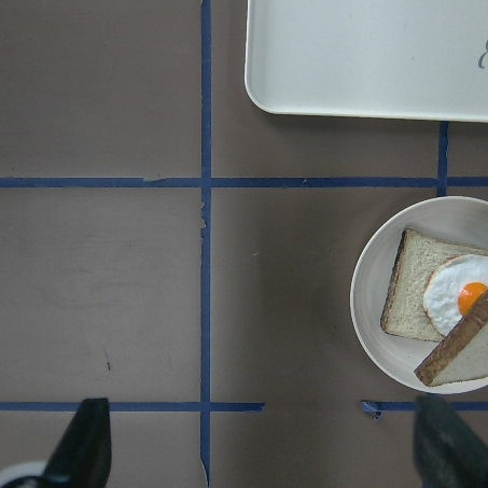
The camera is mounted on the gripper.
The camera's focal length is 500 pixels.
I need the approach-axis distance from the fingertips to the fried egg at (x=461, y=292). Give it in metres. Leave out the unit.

0.329

